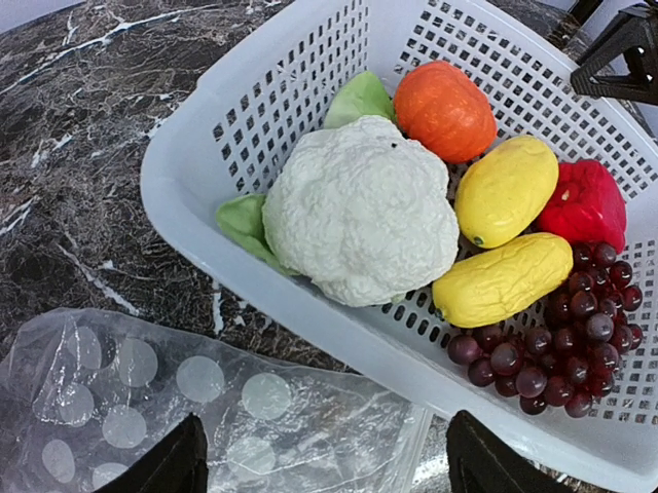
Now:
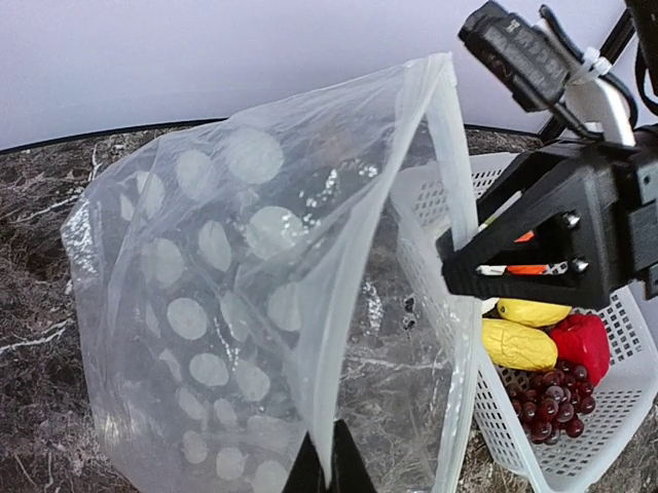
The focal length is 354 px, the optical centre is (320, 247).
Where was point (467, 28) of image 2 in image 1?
moved
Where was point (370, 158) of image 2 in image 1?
out of view
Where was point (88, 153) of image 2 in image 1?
[63, 21]
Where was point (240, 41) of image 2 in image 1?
out of view
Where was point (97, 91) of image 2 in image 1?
out of view
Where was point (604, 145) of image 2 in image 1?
moved
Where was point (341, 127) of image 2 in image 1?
out of view
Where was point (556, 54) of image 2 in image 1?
moved
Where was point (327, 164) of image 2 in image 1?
out of view
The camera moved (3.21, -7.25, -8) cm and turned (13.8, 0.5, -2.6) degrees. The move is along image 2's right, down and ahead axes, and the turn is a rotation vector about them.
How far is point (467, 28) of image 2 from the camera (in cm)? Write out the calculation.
Same point in image 1: it moved, so can't triangulate
Depth ≈ 12.5 cm
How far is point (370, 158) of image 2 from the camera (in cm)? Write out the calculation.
Same point in image 1: out of view, so can't triangulate
Depth ≈ 13.8 cm
